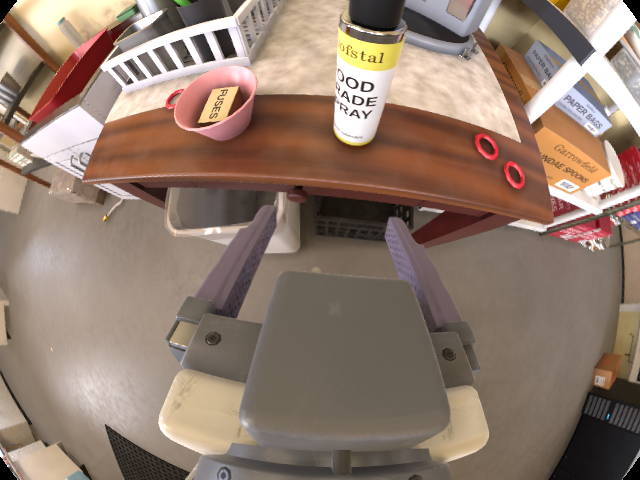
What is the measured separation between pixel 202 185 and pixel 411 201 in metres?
0.360

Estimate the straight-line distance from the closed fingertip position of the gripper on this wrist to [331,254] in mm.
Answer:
826

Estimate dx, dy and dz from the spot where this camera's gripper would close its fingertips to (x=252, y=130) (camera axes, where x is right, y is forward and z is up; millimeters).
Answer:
(-97, 103, 129)

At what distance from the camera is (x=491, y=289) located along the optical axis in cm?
94.0

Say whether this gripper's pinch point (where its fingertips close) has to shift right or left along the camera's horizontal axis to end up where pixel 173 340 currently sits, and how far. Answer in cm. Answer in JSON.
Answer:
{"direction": "left", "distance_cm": 5.6}

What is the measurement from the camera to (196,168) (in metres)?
0.264

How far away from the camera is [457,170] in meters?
0.257

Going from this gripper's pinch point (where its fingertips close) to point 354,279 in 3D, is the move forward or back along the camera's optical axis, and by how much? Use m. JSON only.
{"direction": "back", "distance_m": 0.118}

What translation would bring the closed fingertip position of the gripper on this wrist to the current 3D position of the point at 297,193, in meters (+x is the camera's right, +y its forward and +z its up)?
(-0.040, 0.147, 0.050)

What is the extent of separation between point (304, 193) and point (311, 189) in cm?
4.1

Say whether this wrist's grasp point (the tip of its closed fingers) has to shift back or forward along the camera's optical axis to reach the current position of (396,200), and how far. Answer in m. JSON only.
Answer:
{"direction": "forward", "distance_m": 0.191}

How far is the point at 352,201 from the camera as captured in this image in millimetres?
1020

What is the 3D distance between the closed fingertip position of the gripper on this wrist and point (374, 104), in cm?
11.7

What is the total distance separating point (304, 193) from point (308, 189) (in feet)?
0.135

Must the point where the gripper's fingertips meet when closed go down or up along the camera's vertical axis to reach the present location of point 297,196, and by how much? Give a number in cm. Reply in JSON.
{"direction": "up", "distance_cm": 4.6}

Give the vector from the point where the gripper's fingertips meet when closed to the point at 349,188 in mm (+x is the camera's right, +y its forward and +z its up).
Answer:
(26, 100, 47)

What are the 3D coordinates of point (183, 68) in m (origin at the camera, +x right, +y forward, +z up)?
(-0.241, 0.282, 0.303)

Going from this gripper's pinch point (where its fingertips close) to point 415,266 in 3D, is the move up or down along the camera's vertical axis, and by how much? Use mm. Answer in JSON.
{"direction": "down", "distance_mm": 27}

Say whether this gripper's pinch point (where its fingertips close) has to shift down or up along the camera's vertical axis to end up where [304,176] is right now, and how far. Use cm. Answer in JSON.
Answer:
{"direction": "up", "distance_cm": 5.9}

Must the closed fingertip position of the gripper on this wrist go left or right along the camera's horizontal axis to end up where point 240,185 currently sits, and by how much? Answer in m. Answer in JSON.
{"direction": "left", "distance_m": 0.141}
